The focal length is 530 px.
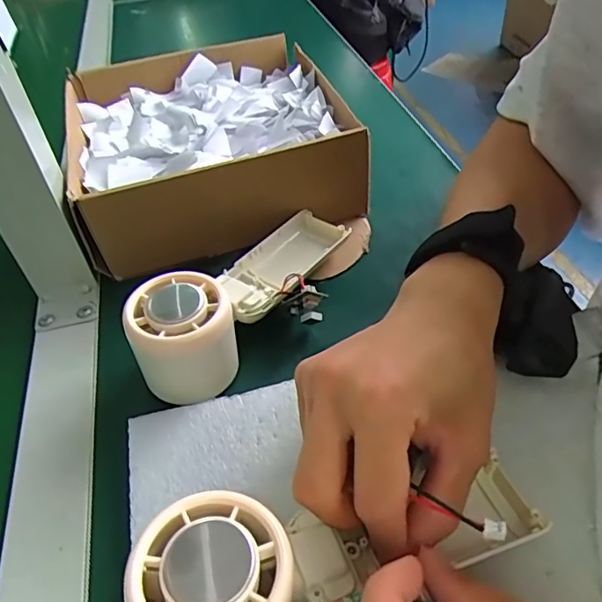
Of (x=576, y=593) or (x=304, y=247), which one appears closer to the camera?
(x=576, y=593)

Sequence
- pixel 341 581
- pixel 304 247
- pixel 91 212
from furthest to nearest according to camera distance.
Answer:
pixel 304 247 > pixel 91 212 > pixel 341 581

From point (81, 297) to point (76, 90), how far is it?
0.21 m

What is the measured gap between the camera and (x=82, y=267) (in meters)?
0.36

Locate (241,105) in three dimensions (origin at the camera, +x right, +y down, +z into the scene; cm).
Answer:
(-4.7, -15.4, 41.5)

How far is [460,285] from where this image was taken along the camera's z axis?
0.25 m

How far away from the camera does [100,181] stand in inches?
13.98

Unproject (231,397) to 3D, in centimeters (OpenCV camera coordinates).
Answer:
(-3.8, 5.3, 28.7)

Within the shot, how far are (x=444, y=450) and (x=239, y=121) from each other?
0.968 ft

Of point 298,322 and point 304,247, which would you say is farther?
point 304,247

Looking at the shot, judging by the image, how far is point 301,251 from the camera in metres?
0.37

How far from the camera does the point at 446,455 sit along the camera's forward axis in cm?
20.6

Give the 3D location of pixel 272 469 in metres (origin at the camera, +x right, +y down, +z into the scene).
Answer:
(-0.014, 0.083, 0.258)

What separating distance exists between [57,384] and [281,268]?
15.5 centimetres

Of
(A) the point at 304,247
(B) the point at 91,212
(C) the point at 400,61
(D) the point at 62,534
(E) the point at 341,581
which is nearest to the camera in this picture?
(E) the point at 341,581

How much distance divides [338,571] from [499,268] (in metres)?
0.16

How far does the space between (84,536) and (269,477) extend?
0.10m

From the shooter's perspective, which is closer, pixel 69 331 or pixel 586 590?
pixel 586 590

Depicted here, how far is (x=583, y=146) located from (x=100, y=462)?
34.2cm

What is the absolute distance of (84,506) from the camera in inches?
10.48

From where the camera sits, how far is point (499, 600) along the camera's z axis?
0.567ft

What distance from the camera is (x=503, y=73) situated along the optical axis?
2.39m

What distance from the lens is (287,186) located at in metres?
0.36
